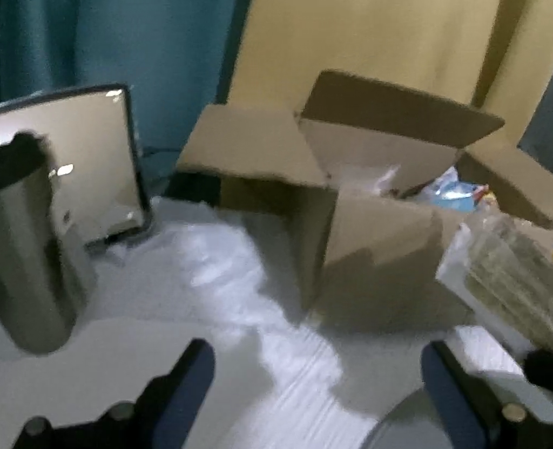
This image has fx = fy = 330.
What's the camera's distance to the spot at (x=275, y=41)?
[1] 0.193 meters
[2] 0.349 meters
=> [2]
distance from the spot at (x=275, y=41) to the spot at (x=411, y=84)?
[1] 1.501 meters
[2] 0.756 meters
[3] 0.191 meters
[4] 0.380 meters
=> [3]
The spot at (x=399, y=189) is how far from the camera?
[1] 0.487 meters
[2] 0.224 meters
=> [1]
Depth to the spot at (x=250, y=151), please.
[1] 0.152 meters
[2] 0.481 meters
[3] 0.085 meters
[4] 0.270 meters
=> [4]
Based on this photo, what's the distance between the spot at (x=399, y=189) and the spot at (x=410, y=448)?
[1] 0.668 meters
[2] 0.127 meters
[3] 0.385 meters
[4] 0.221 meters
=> [3]
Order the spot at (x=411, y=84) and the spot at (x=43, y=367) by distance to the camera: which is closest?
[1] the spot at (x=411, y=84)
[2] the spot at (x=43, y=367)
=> [2]
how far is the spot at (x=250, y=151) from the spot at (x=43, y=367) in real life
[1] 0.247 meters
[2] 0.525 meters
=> [1]
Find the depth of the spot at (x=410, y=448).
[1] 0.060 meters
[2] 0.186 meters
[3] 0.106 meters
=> [2]
